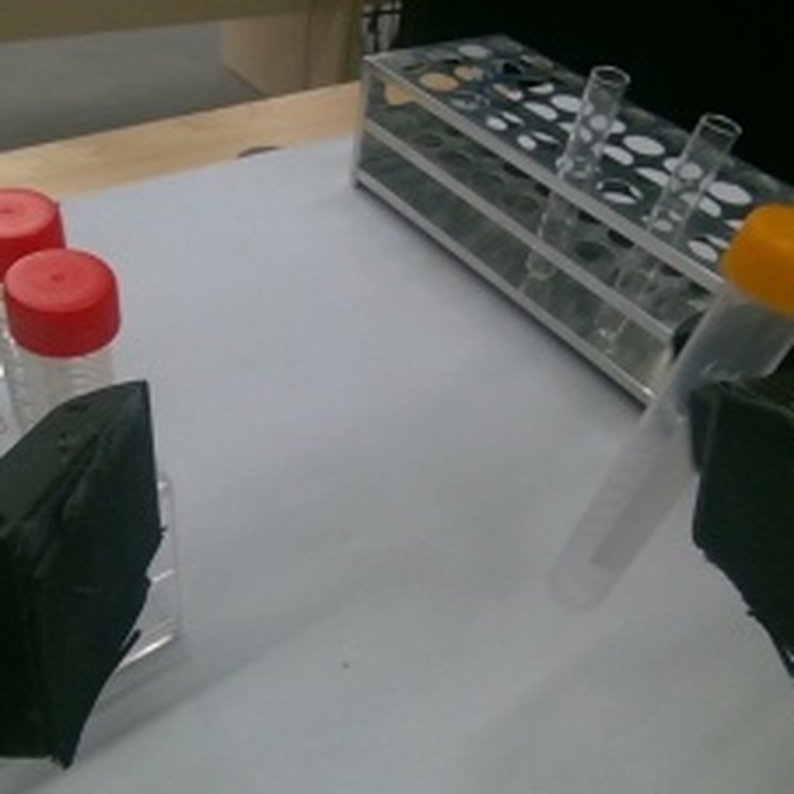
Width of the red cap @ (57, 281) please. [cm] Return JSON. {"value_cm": 2.0}
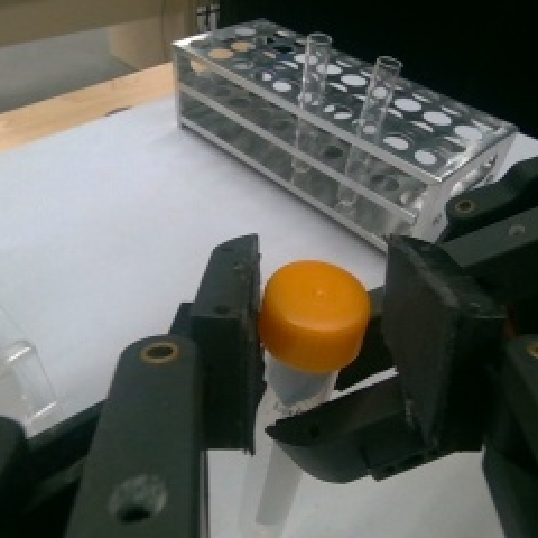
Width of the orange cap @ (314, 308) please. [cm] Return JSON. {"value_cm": 2.0}
